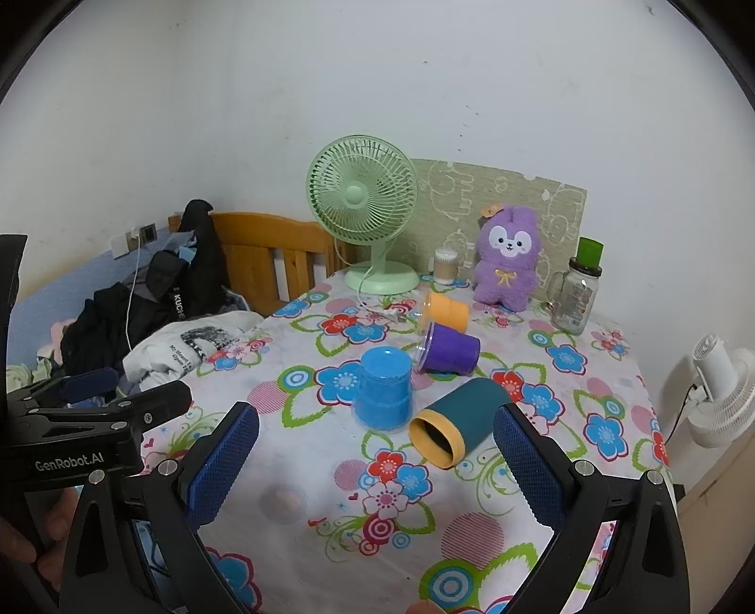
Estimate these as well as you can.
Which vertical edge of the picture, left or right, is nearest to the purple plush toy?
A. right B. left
A. right
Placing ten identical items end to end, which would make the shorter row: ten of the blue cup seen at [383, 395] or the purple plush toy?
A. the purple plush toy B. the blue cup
B. the blue cup
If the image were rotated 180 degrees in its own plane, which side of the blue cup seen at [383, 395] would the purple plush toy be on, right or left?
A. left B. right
A. left
